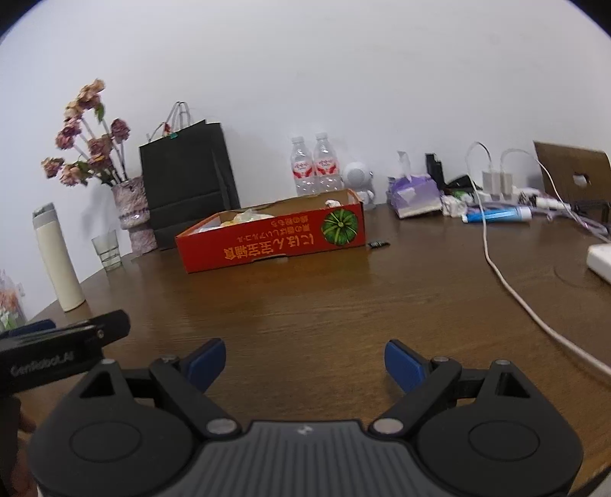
point (198,400) distance from viewpoint: 0.066 meters
3D distance between point (198,400) and point (345,181): 0.738 meters
range to point (524,160): 0.685 meters
camera-to-point (527,196) distance: 0.557 meters
